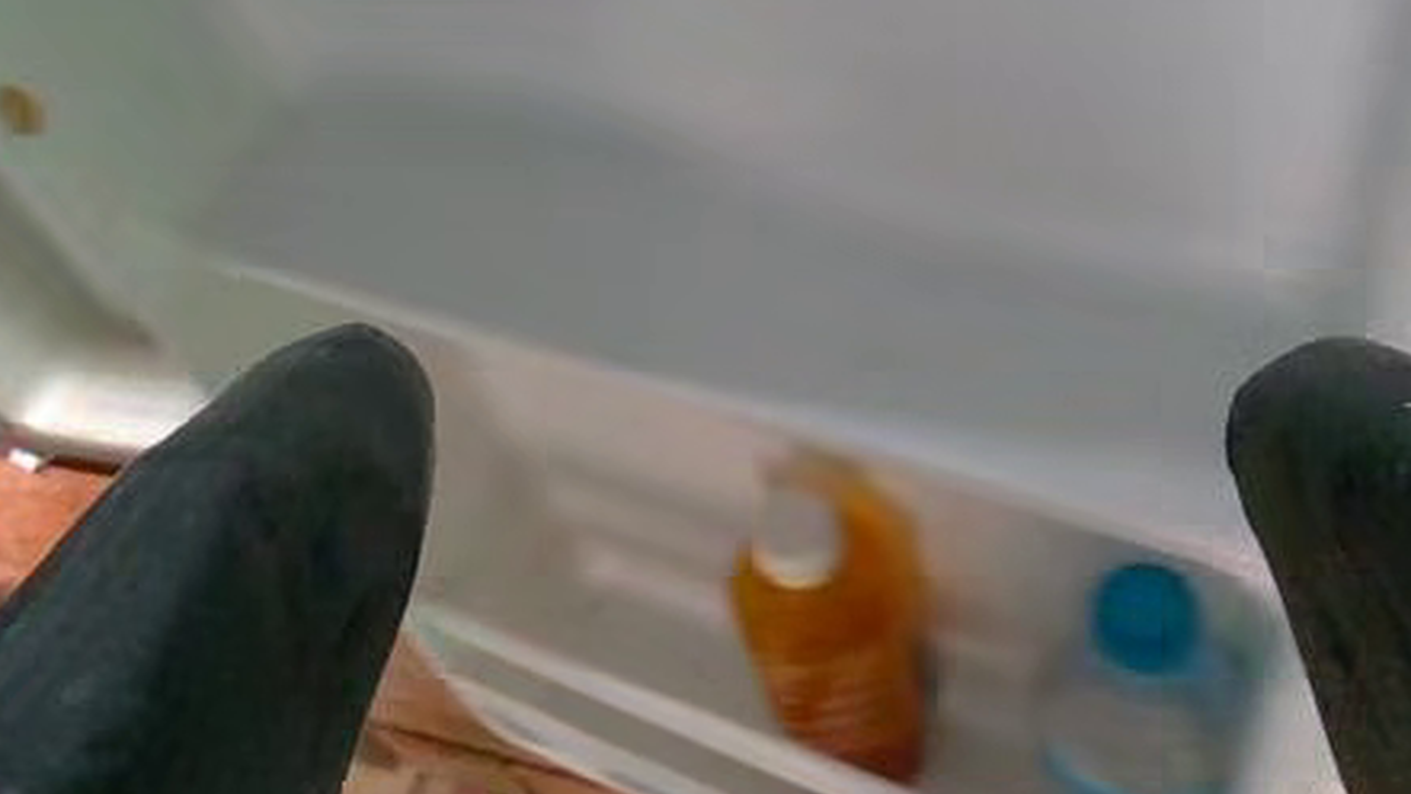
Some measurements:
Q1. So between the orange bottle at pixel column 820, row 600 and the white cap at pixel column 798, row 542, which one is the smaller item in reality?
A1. The white cap

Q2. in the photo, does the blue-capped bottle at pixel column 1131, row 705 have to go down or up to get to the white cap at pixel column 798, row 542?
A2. Up

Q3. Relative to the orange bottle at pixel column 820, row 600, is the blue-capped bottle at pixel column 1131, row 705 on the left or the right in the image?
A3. Right

